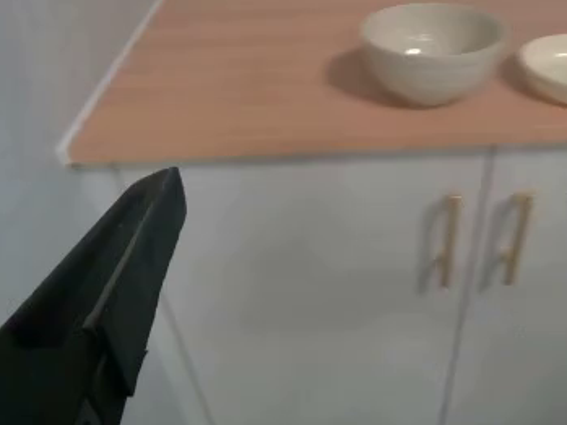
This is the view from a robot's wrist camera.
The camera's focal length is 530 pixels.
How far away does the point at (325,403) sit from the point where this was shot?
802 millimeters
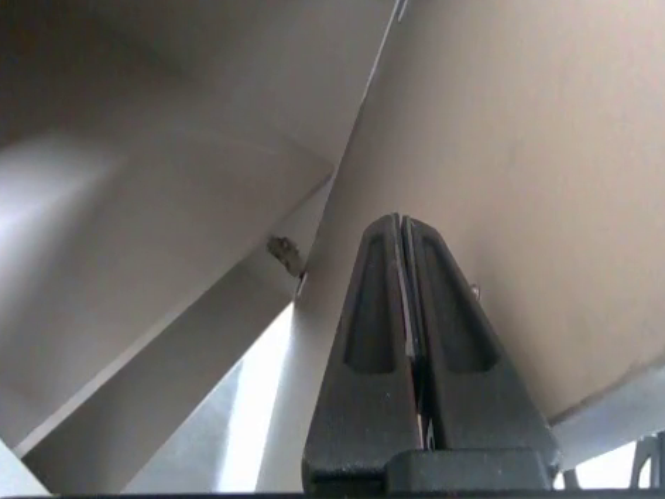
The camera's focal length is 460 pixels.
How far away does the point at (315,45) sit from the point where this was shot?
464 millimeters
